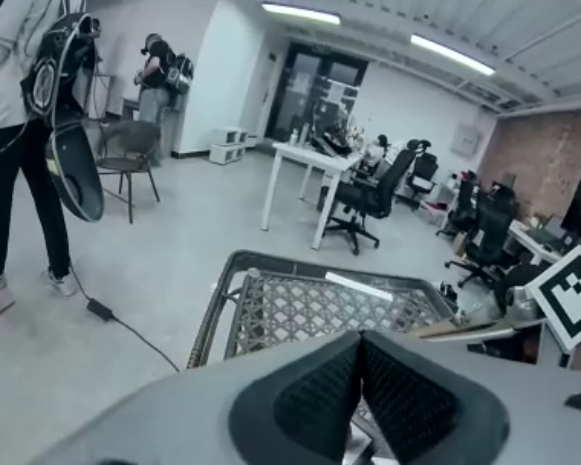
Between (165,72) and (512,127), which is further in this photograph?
(512,127)

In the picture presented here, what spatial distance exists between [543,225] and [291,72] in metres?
5.429

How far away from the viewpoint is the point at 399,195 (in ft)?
14.844

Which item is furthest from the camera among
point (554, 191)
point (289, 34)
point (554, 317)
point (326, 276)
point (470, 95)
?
point (289, 34)

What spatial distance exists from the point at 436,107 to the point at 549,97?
85.66 inches

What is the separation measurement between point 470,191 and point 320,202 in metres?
2.168

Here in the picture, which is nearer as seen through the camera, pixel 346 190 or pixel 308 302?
pixel 308 302

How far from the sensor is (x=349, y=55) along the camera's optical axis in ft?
13.215

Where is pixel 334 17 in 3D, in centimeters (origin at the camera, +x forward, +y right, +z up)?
(229.7, 38.5, 280.1)

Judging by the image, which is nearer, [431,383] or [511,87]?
[431,383]

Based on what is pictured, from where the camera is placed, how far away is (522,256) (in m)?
1.703

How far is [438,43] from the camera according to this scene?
6.475 ft

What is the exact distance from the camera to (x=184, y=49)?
2.677 metres

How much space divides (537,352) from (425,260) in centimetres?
256.9

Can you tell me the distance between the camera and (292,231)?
2.221 metres

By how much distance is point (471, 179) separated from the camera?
256.8 centimetres

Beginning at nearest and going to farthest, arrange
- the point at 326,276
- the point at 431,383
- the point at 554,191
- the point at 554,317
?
the point at 431,383
the point at 554,317
the point at 326,276
the point at 554,191

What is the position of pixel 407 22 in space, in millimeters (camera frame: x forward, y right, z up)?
(2192, 1421, 2955)

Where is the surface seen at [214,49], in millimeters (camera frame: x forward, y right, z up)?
(2849, -1238, 2559)

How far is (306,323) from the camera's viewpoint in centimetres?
46.9

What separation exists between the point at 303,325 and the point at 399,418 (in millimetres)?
409

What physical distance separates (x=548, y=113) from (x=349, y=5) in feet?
11.306

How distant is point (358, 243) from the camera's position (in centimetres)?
229.8
